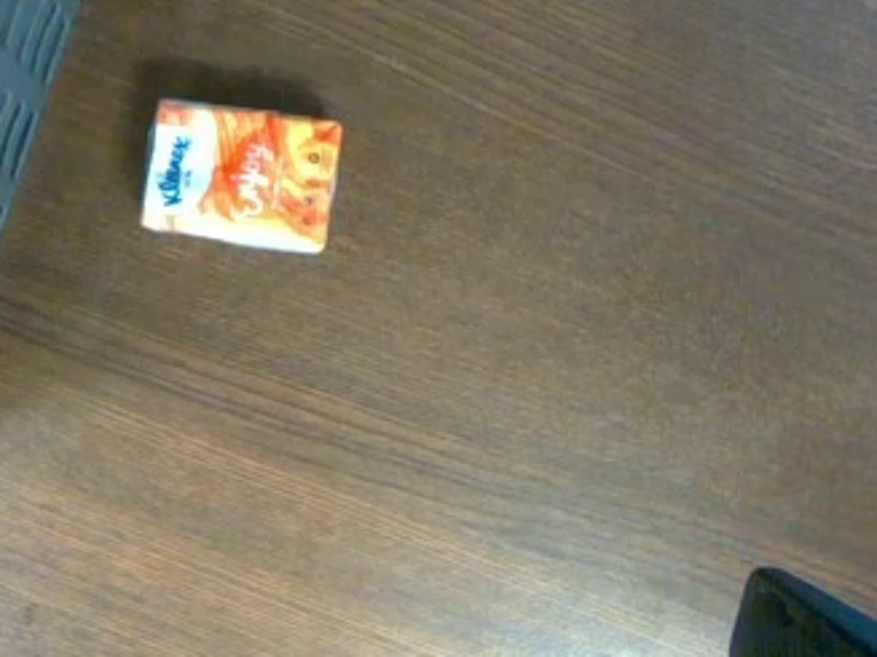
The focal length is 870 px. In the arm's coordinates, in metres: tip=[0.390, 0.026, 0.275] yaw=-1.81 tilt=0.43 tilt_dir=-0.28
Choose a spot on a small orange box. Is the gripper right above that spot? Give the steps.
Small orange box: at (242, 162)
Where the gripper would land: (299, 377)
Offset right in the picture ≈ -0.023 m
Offset up in the picture ≈ 0.088 m
Picture right, in the arm's axes = (cos(yaw), sin(yaw)) = (cos(-1.81), sin(-1.81)) = (-0.237, -0.972)
Picture up, in the arm's axes = (-sin(yaw), cos(yaw)) = (0.972, -0.237)
Move = offset right · picture right + offset up · picture up = -0.023 · (-0.237, -0.972) + 0.088 · (0.972, -0.237) = (0.091, 0.002) m
Goal = tip + move = (0.390, 0.026) + (0.091, 0.002) = (0.481, 0.028) m
Distance to move = √(0.091² + 0.002²) = 0.091 m
Lined up (within 0.02 m)? 0.091 ≥ 0.02, so no
